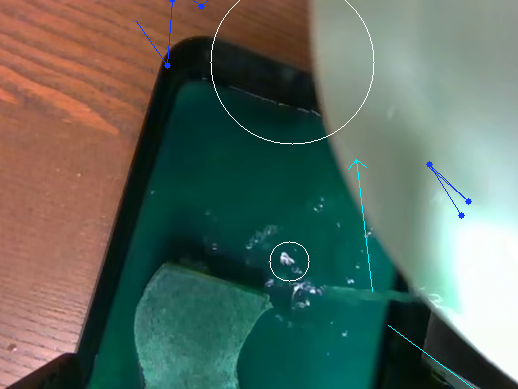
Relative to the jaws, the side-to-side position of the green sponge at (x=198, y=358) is 0.025m left.
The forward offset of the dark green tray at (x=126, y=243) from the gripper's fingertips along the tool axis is 0.148m.
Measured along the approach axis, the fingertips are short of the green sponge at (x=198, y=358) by 0.106m.
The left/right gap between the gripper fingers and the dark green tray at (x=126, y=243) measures 0.070m left.
